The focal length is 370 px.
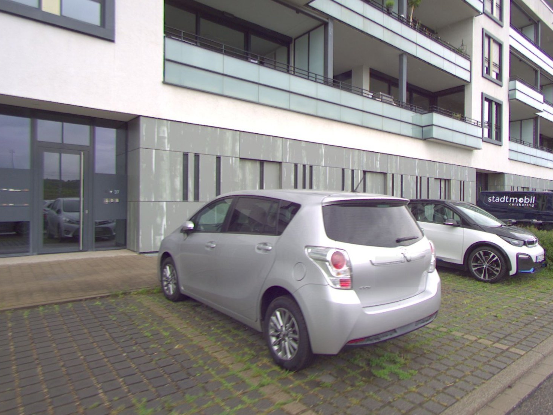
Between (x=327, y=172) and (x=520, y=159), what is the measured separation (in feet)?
58.3

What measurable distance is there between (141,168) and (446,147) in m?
14.5

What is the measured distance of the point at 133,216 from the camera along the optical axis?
9694 mm

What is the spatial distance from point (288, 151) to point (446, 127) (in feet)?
30.4

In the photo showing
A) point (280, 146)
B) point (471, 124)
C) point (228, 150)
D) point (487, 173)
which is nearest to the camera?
point (228, 150)

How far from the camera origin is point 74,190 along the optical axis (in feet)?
30.9

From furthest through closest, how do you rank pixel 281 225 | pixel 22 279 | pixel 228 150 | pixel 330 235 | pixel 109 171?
pixel 228 150 → pixel 109 171 → pixel 22 279 → pixel 281 225 → pixel 330 235

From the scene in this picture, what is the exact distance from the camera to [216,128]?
10.5 meters

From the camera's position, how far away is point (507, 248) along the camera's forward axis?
262 inches

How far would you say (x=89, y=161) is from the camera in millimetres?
9588

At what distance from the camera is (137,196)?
31.0 feet

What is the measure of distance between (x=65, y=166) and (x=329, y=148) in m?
7.93

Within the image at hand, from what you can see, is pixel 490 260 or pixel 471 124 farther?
pixel 471 124

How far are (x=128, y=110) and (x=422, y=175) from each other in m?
12.6

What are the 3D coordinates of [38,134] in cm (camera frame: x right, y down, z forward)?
(-544, -163, 898)

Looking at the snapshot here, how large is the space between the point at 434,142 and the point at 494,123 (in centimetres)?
678

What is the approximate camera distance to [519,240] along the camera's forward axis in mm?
6769

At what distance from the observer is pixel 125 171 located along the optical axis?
10.1 m

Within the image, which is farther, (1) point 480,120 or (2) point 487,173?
(2) point 487,173

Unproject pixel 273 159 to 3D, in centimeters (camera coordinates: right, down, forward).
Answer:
(-6, -143, 1163)

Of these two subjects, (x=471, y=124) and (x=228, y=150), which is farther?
(x=471, y=124)

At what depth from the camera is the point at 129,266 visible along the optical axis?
26.4ft

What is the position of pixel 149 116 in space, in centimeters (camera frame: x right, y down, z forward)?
(-310, -214, 936)
